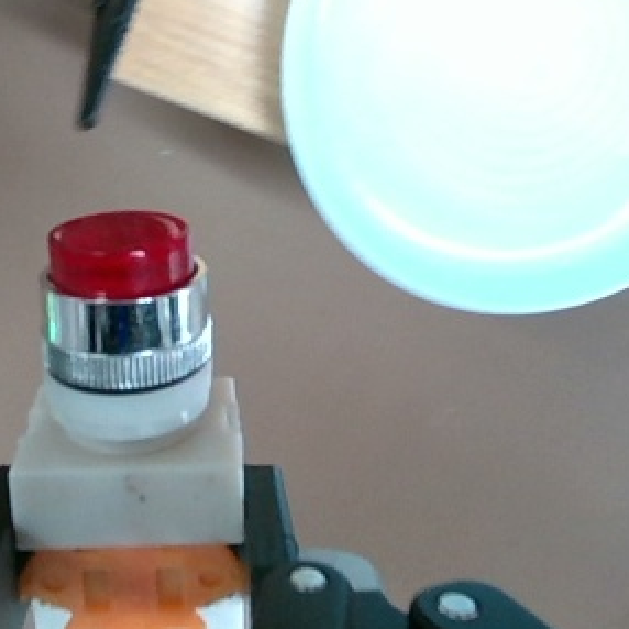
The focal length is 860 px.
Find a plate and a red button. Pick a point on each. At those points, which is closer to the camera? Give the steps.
Plate: at (548, 38), depth ≈ 30.3 cm
Red button: at (108, 254), depth ≈ 12.6 cm
Depths: 12.6 < 30.3
Answer: red button
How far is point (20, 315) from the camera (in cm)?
49.6
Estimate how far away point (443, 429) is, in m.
0.544
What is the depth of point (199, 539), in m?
0.133
